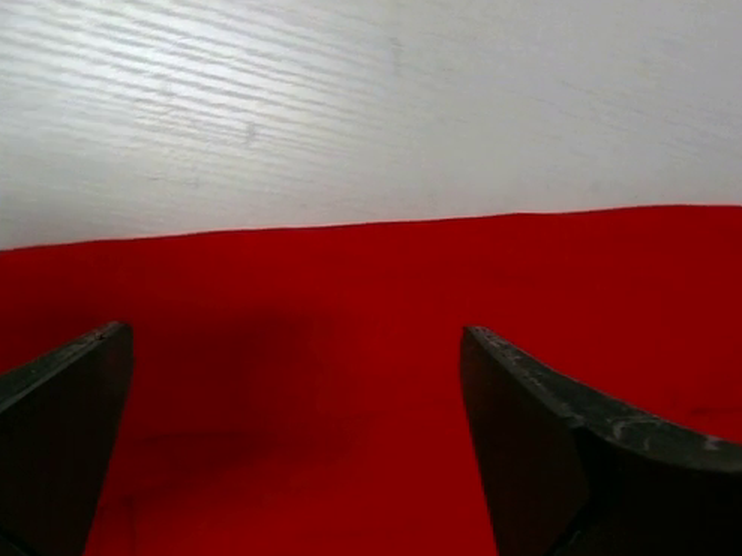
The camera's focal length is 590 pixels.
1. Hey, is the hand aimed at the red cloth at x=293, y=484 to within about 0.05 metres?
Nope
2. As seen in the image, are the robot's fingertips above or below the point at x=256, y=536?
Above
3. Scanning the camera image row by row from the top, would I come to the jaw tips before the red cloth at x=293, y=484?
Yep
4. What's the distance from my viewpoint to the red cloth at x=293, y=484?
0.240 metres
